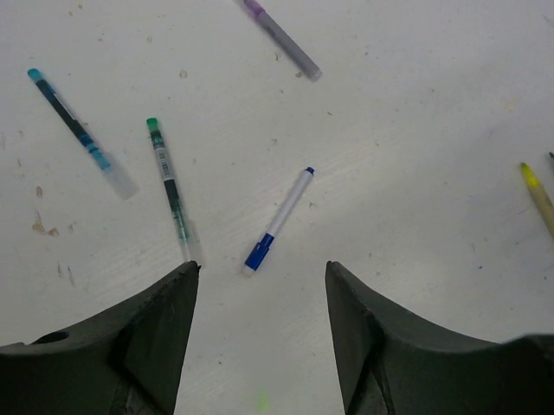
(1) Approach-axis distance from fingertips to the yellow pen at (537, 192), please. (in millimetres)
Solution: roughly 147 millimetres
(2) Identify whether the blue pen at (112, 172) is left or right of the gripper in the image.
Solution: left
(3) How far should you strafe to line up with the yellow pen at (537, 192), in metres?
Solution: right: 0.26 metres
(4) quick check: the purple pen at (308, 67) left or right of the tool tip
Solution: right
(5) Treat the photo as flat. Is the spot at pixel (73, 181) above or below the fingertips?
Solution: above
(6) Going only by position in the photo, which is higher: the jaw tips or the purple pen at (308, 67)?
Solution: the purple pen at (308, 67)
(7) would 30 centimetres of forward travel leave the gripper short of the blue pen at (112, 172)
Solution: no
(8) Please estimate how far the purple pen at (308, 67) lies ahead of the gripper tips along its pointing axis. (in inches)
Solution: roughly 9 inches
